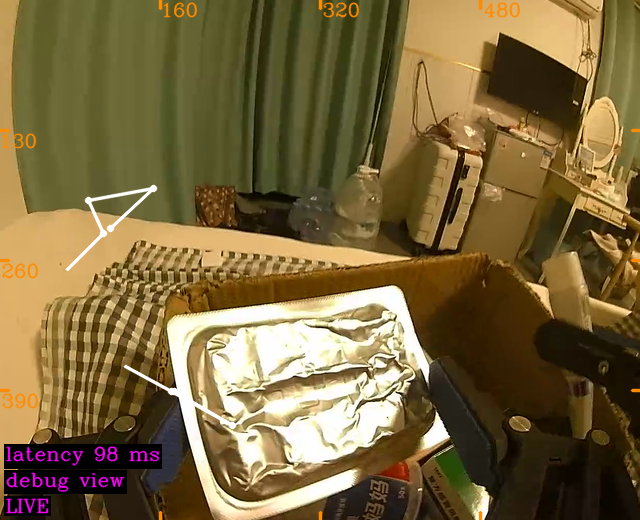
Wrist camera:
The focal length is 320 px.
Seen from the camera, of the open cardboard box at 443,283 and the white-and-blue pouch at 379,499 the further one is the open cardboard box.
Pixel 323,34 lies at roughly 1607mm from the camera.
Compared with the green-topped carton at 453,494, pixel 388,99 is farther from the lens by 1590mm.
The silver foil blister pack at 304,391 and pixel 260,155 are 2133mm apart.
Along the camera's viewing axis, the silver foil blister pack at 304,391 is 95mm out.
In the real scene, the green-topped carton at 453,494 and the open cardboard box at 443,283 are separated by 175mm, point to point.
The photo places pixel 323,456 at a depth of 87mm.
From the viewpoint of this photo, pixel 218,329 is 96mm away.
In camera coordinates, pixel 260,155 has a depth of 2052mm.
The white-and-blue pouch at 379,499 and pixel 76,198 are 975mm apart.
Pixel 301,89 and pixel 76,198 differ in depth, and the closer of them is pixel 76,198.
